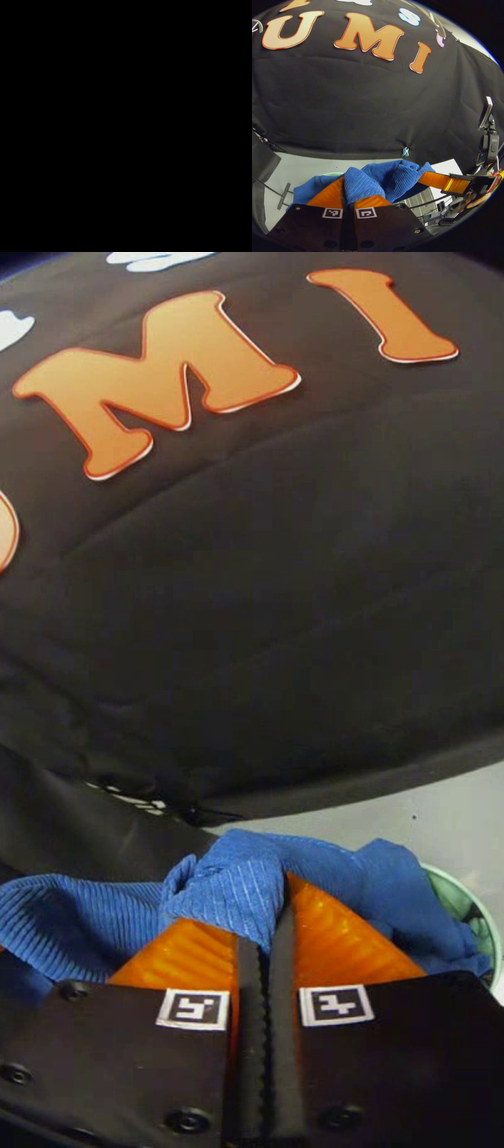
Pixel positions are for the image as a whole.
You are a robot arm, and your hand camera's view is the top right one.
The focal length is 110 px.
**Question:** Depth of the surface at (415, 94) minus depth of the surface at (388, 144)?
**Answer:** -36.1 centimetres

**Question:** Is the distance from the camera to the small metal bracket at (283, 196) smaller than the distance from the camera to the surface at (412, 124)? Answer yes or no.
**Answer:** Yes

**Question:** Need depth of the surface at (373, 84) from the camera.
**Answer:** 66.3 centimetres

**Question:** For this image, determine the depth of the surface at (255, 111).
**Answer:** 40.4 centimetres

